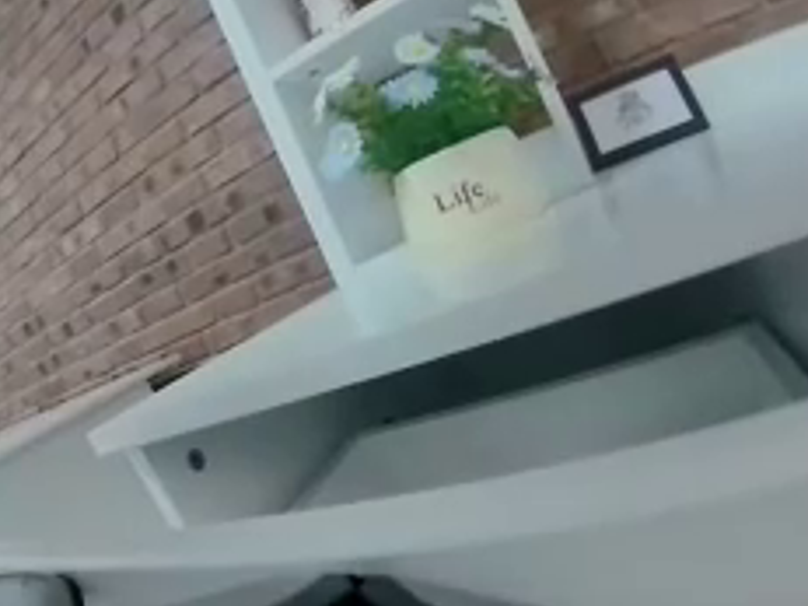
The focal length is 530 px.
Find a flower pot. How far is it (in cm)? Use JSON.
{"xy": [445, 166], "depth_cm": 40.2}
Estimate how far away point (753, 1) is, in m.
0.592
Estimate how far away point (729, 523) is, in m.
0.090
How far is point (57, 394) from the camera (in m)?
1.368
